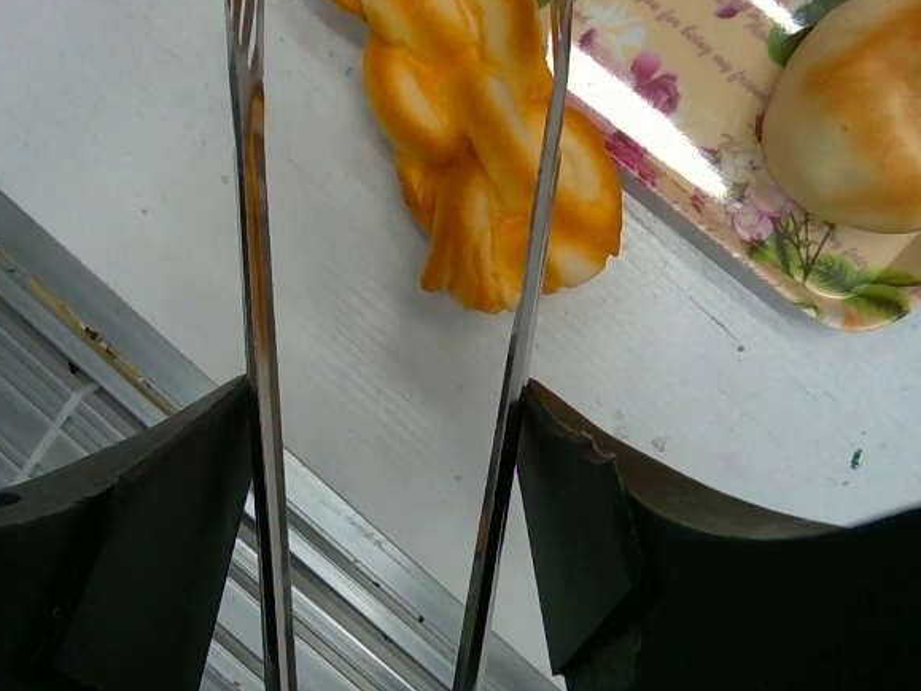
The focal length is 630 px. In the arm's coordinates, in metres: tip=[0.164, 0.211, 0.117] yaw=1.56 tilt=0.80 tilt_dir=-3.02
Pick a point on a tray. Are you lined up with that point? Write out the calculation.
Tray: at (668, 43)
Going straight down, the gripper lands at: (431, 338)
Gap right in the picture ≈ 0.085 m
Gap up in the picture ≈ 0.110 m
Picture right, in the arm's axes = (cos(yaw), sin(yaw)) = (cos(1.56), sin(1.56)) = (0.011, 1.000)
Picture up, in the arm's axes = (-sin(yaw), cos(yaw)) = (-1.000, 0.011)
Move = gap right × picture right + gap up × picture up = 0.085 × (0.011, 1.000) + 0.110 × (-1.000, 0.011) = (-0.109, 0.086) m
New position = tip + move = (0.164, 0.211) + (-0.109, 0.086) = (0.055, 0.297) m
Length of the move = √((-0.109)² + 0.086²) = 0.139 m
Lined up (within 0.02 m)? 0.139 ≥ 0.02, so no
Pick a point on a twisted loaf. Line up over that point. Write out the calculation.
Twisted loaf: at (458, 89)
Going straight down, the gripper lands at: (431, 338)
Gap right in the picture ≈ 0.012 m
Gap up in the picture ≈ 0.085 m
Picture right, in the arm's axes = (cos(yaw), sin(yaw)) = (cos(1.56), sin(1.56)) = (0.011, 1.000)
Picture up, in the arm's axes = (-sin(yaw), cos(yaw)) = (-1.000, 0.011)
Move = gap right × picture right + gap up × picture up = 0.012 × (0.011, 1.000) + 0.085 × (-1.000, 0.011) = (-0.085, 0.013) m
New position = tip + move = (0.164, 0.211) + (-0.085, 0.013) = (0.079, 0.224) m
Length of the move = √((-0.085)² + 0.013²) = 0.086 m
Lined up before moving (within 0.02 m)? 0.086 ≥ 0.02, so no
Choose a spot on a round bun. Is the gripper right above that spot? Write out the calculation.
Round bun: at (853, 107)
Going straight down, the gripper lands at: (431, 338)
Gap right in the picture ≈ 0.128 m
Gap up in the picture ≈ 0.077 m
Picture right, in the arm's axes = (cos(yaw), sin(yaw)) = (cos(1.56), sin(1.56)) = (0.011, 1.000)
Picture up, in the arm's axes = (-sin(yaw), cos(yaw)) = (-1.000, 0.011)
Move = gap right × picture right + gap up × picture up = 0.128 × (0.011, 1.000) + 0.077 × (-1.000, 0.011) = (-0.076, 0.129) m
New position = tip + move = (0.164, 0.211) + (-0.076, 0.129) = (0.088, 0.340) m
Length of the move = √((-0.076)² + 0.129²) = 0.150 m
Lined up (within 0.02 m)? 0.150 ≥ 0.02, so no
